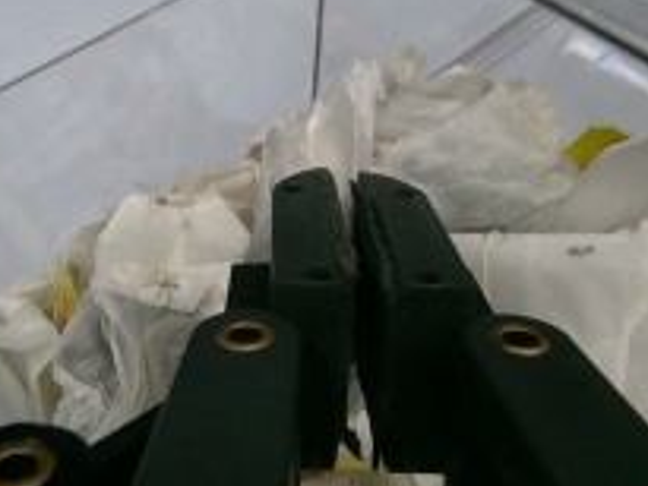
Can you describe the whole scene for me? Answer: A dark gripper with brass-coloured rings at its joints points into a heap of crumpled off-white material, with a few bits of yellow showing. Behind the heap is a pale, smooth surface crossed by thin dark lines. The picture is a little blurry.
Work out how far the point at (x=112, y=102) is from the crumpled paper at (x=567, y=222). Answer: about 19.1cm
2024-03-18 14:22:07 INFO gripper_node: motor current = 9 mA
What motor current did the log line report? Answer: The log line reported a motor current of 9 mA.
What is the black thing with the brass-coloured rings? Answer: A robot-style gripper
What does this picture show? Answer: A black two-fingered gripper is reaching into a pile of crumpled, whitish paper-like or cloth-like material.
